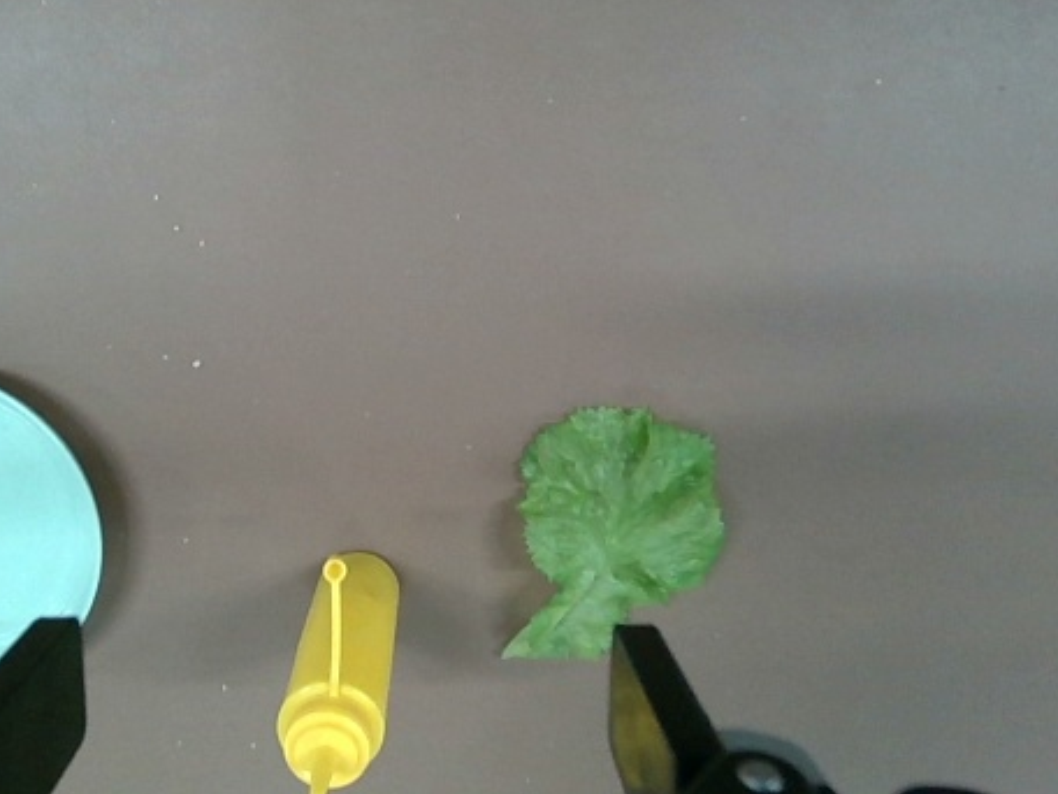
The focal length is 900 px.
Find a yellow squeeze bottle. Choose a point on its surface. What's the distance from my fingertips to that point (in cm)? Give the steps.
Where the fingertips would meet: pixel (355, 644), depth ~ 16.4 cm
Yellow squeeze bottle: pixel (332, 713), depth ~ 38.3 cm
Forward = object depth - fingertip depth = 38.3 - 16.4 = 21.9 cm
Right of the fingertips ~ -2.4 cm
Down from the fingertips ~ 11.0 cm
Total distance = sqrt(forward**2 + right**2 + down**2) = sqrt(21.9**2 + (-2.4)**2 + 11.0**2) = 24.6 cm
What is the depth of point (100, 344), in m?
0.510
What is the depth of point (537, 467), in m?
0.508
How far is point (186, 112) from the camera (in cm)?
48.7
